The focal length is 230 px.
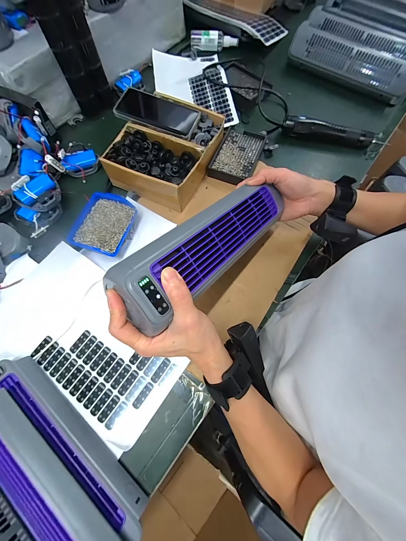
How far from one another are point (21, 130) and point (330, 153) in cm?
66.0

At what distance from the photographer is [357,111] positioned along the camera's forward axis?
1.885 ft

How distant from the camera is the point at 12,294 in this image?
0.366 meters

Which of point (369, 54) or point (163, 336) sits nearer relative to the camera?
point (163, 336)

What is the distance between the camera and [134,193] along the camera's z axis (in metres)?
0.453

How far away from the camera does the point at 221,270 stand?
0.918ft

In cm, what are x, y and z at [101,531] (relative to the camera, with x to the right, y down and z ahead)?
(-11.7, 30.0, 25.9)

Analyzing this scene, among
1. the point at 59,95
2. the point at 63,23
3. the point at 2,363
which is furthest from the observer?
the point at 59,95

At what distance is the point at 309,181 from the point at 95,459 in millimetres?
493

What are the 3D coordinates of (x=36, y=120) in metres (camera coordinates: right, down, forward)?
(-0.338, -0.306, 0.458)

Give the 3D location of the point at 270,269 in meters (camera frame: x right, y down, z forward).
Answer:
(0.122, -0.001, 0.409)

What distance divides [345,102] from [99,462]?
0.903m

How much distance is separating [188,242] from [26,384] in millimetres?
318

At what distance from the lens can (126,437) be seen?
1.043 ft

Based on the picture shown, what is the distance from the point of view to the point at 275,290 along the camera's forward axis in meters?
0.395

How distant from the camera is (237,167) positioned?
0.474m

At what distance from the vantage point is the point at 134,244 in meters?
0.429

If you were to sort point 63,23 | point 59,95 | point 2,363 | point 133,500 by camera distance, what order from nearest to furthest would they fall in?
1. point 133,500
2. point 2,363
3. point 63,23
4. point 59,95

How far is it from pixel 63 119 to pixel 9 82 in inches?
4.01

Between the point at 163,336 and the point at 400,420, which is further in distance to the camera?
the point at 163,336

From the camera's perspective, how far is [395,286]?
0.643 feet

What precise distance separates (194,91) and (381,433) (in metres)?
0.717

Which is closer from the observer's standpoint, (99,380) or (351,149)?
(99,380)
